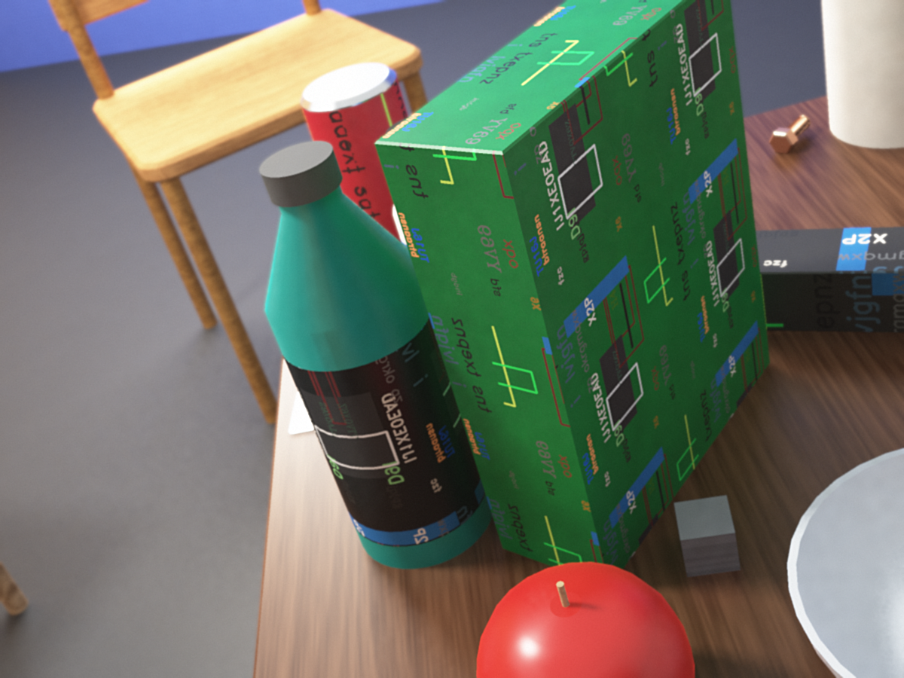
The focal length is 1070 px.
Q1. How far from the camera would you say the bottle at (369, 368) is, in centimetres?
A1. Approx. 43.2 cm

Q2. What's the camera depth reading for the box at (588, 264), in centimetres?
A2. Approx. 39.7 cm

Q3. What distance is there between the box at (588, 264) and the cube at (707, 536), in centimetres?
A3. Approx. 12.8 cm

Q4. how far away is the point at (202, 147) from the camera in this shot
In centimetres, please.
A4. Approx. 145.0 cm

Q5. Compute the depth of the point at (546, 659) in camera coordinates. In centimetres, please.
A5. Approx. 35.2 cm

